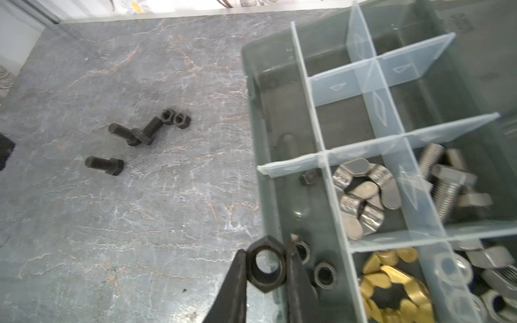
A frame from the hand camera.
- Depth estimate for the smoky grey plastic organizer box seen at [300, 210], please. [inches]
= 8.0
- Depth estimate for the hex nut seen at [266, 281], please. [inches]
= 3.0
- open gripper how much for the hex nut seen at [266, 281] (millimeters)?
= 17
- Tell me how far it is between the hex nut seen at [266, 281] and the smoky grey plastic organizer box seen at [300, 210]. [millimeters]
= 134
